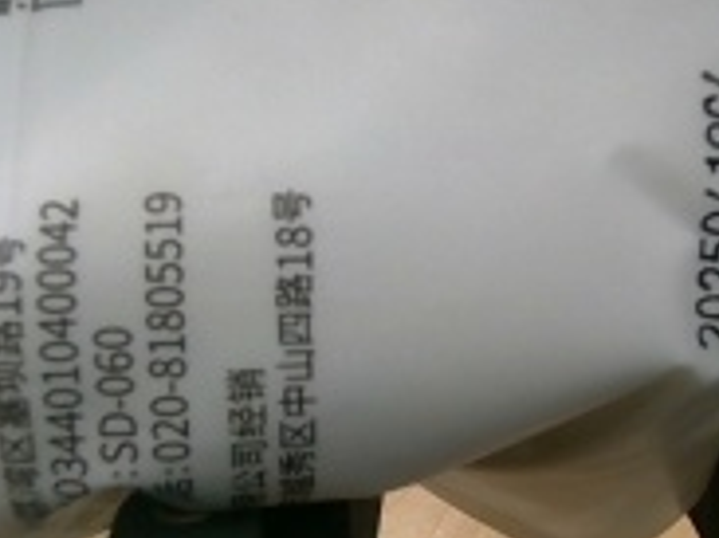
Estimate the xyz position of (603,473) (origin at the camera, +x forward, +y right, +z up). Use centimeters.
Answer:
(7.2, 2.1, -1.8)

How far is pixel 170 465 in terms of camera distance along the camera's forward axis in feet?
0.21

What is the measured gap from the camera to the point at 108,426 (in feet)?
0.20

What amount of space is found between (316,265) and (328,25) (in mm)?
17

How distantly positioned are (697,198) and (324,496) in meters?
0.04

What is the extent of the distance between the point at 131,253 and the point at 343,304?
15 mm

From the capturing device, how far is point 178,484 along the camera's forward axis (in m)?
0.06

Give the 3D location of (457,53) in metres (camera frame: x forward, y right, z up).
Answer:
(0.061, 0.007, 0.015)

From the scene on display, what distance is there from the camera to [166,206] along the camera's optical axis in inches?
2.34

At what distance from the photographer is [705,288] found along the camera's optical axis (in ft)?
0.20

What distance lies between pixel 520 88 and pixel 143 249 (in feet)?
0.09

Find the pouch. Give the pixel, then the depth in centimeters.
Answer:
(265, 159), 5.9 centimeters

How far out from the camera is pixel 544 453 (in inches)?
2.77

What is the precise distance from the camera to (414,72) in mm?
60

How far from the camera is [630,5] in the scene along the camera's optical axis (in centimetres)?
6.1
